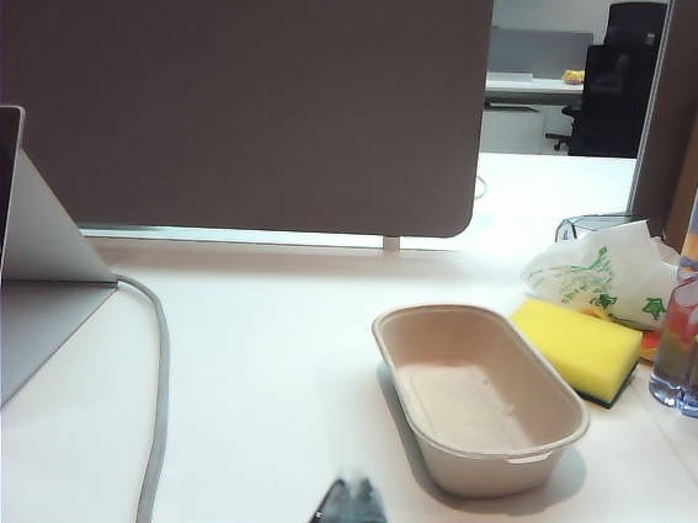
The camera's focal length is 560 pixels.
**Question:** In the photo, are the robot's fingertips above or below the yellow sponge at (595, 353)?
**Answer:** below

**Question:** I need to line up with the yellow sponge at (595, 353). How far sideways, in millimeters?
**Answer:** 152 millimeters right

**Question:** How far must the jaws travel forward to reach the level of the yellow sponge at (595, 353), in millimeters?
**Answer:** about 275 millimeters

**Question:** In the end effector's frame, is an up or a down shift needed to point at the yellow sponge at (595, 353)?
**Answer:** down

